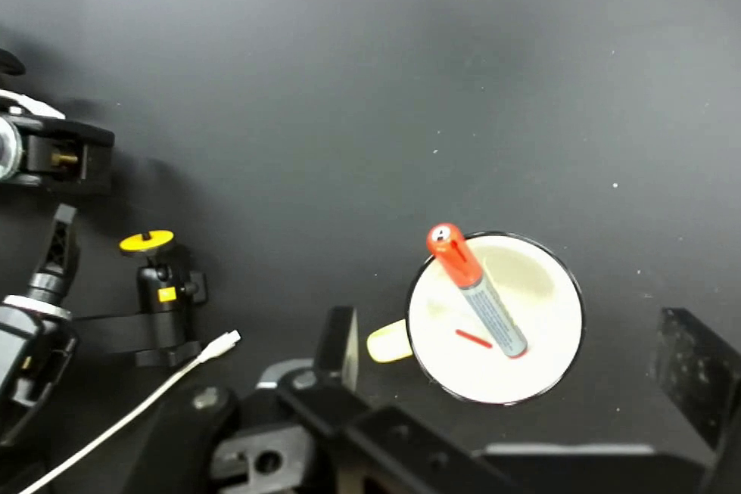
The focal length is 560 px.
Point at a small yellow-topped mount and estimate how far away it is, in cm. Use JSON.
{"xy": [144, 244], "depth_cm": 36.8}
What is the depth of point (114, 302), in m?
0.423
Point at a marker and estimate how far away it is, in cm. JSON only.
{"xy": [501, 325], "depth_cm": 27.6}
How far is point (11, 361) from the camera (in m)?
0.296
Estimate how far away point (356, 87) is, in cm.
38.6
